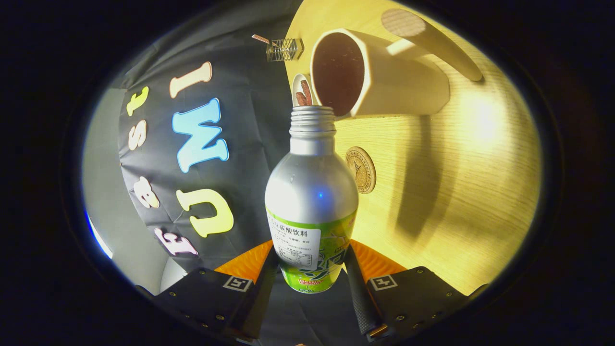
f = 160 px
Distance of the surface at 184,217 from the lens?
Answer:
24.8 inches
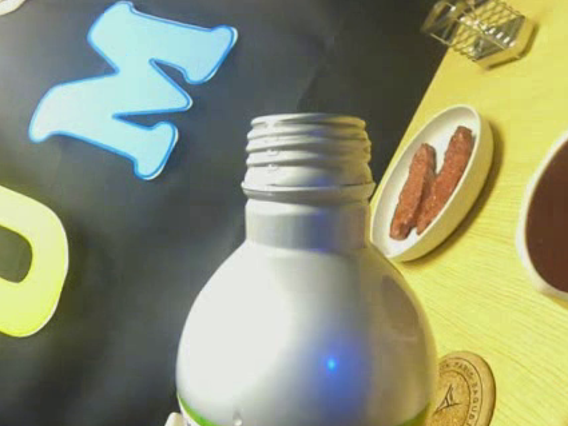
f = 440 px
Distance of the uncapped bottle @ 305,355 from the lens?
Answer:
3.0 inches
